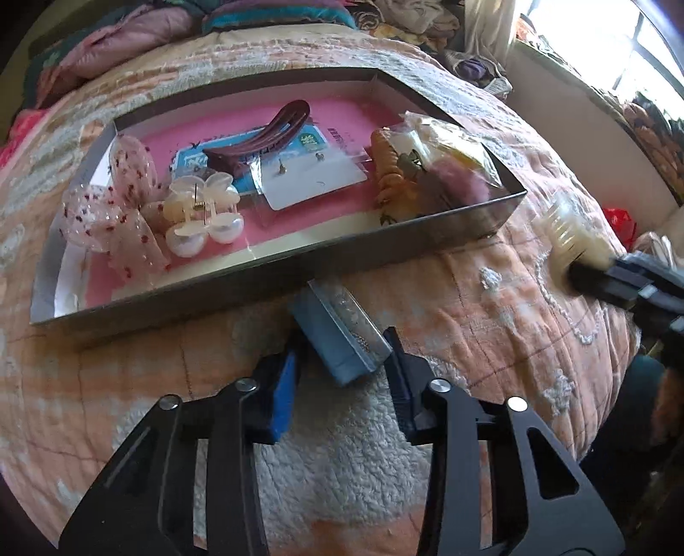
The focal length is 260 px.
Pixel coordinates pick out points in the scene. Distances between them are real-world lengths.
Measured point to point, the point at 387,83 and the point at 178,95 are 22.1 centimeters apart.
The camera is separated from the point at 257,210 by 14.6 centimeters.
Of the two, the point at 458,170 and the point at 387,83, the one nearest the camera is the point at 458,170.
